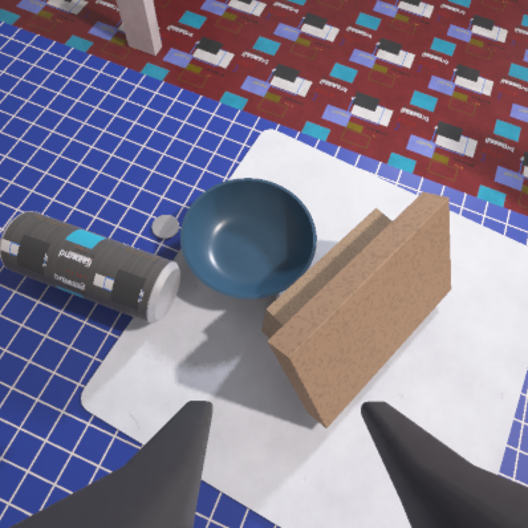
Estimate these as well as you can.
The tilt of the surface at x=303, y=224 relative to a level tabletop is 57 deg.
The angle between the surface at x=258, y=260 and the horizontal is 0 deg.
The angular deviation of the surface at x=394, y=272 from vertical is 33 deg.
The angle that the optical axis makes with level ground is 65 deg.
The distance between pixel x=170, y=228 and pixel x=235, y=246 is 6 cm.
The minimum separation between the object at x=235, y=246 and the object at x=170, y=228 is 3 cm.
